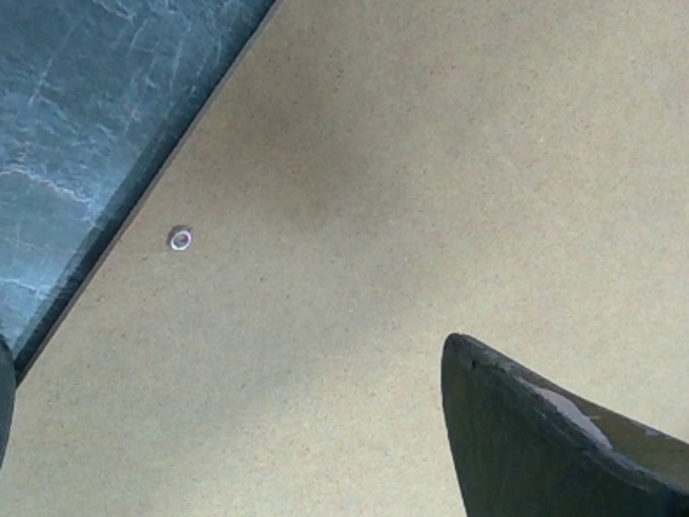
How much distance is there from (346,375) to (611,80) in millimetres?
97

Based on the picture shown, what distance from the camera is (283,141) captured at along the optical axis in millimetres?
149

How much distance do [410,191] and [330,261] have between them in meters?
0.024

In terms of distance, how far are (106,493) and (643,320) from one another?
0.178 m

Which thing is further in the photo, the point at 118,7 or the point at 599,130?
the point at 599,130

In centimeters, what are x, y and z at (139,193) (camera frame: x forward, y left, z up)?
(13.8, 3.9, 1.2)

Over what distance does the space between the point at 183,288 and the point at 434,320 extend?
76 mm

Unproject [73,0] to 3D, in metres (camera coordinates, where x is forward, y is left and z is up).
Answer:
(0.113, 0.043, 0.041)

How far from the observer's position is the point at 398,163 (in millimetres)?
168

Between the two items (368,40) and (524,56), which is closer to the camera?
(368,40)

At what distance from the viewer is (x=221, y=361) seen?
0.173 m

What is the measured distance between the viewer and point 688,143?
0.724 feet

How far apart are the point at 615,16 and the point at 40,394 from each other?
0.152 meters

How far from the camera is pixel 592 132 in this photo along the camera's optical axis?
197mm

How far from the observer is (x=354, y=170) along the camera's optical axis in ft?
0.533

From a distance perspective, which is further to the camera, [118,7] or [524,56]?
[524,56]

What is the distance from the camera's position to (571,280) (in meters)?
0.227

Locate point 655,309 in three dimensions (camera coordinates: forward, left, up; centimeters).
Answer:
(26.1, -9.9, -1.7)

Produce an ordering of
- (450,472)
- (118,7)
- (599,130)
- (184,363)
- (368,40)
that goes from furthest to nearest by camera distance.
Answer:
(450,472) → (599,130) → (184,363) → (368,40) → (118,7)

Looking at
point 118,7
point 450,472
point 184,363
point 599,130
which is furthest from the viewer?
point 450,472

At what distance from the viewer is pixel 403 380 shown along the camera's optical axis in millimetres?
213

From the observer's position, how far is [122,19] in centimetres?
11.9
